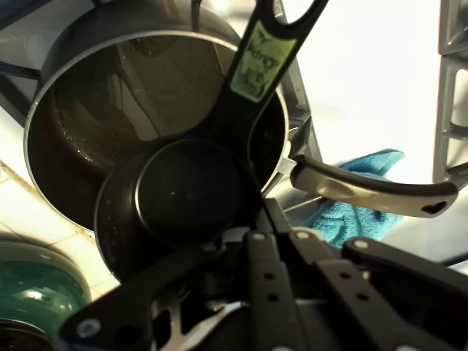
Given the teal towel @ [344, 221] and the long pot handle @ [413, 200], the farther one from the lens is the teal towel.
